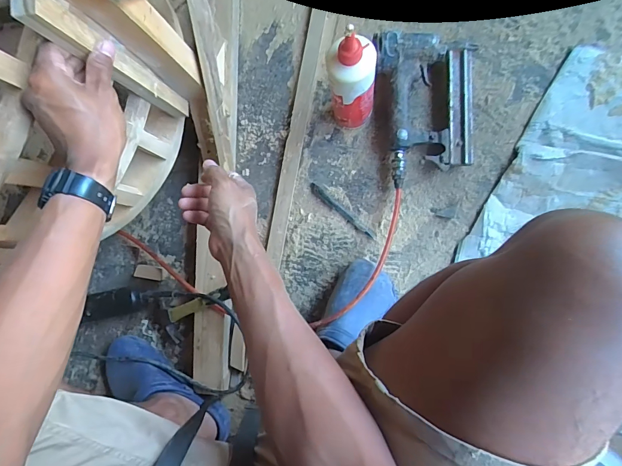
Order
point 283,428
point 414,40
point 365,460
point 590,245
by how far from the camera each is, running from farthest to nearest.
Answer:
point 414,40
point 283,428
point 365,460
point 590,245

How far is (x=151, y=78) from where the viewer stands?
44.4 cm

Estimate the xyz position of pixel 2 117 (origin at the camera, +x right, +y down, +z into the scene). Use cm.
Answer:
(-28.7, -10.7, 32.0)

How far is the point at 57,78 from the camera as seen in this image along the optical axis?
303 mm

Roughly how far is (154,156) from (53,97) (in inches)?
9.67

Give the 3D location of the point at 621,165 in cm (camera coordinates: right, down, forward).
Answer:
(47.0, -10.4, 61.1)

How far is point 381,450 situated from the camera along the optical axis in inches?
11.21

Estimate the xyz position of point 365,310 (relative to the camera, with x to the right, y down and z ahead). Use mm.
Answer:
(78, 115, 561)

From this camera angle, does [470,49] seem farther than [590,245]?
Yes

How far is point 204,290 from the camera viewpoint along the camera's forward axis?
62.4 cm

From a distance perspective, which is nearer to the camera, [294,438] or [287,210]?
[294,438]

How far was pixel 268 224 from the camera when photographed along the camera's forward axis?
660 millimetres

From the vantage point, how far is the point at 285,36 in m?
0.679

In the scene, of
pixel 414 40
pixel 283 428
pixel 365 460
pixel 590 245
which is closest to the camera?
pixel 590 245

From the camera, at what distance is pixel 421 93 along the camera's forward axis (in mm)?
652

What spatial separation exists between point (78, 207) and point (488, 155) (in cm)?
60.2

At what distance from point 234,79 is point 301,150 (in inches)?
6.94

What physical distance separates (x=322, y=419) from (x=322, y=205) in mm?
413

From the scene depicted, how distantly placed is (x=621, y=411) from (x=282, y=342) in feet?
0.742

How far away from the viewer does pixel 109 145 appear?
0.325 meters

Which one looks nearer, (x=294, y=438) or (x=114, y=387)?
(x=294, y=438)

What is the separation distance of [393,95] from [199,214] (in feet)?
1.240

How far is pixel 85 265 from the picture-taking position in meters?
0.292
